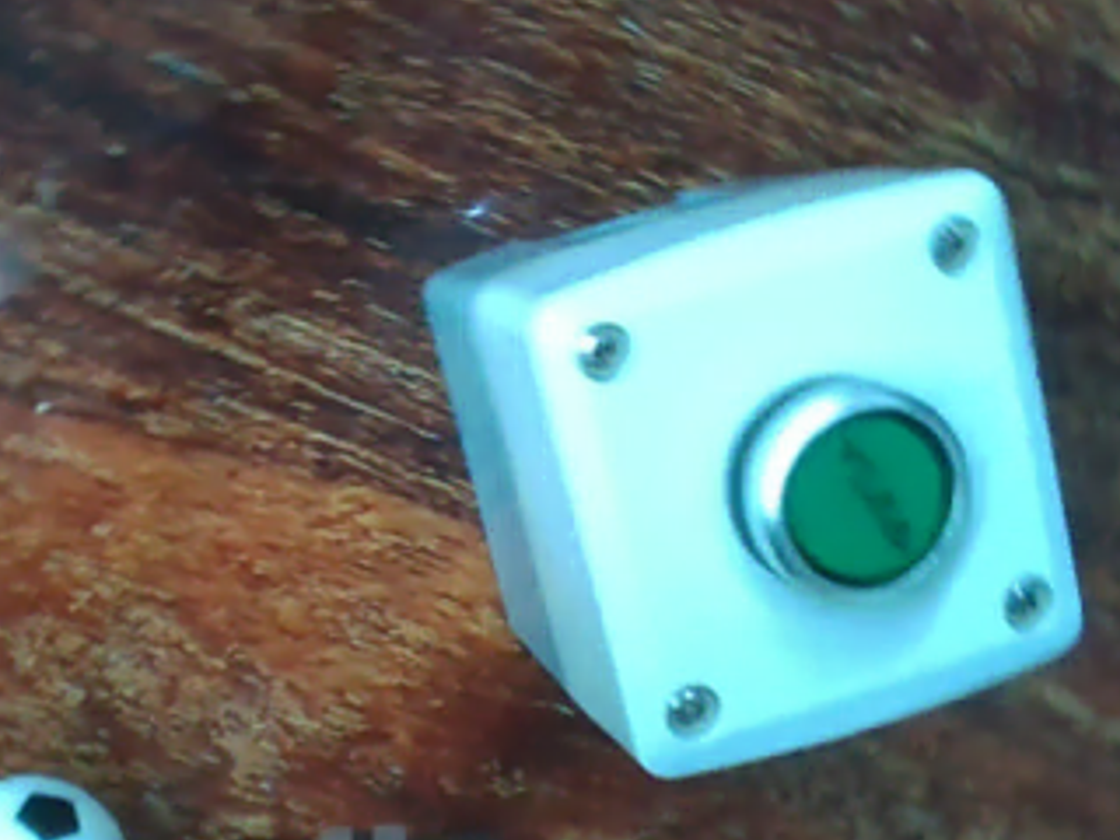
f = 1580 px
**Question:** Any idea how wide the green button located at 873,474 is?
**Answer:** about 0.023 m

